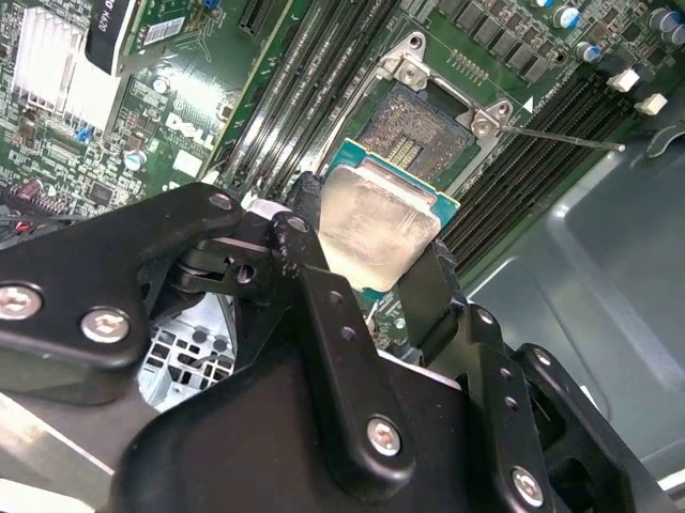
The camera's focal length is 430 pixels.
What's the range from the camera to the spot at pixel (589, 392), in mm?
173 millimeters
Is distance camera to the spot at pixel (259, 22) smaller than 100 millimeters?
No
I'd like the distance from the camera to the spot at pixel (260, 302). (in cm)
11 centimeters
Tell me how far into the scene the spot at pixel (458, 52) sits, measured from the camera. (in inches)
8 inches
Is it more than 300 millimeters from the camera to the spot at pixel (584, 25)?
No
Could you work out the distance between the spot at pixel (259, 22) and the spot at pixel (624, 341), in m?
0.20 meters
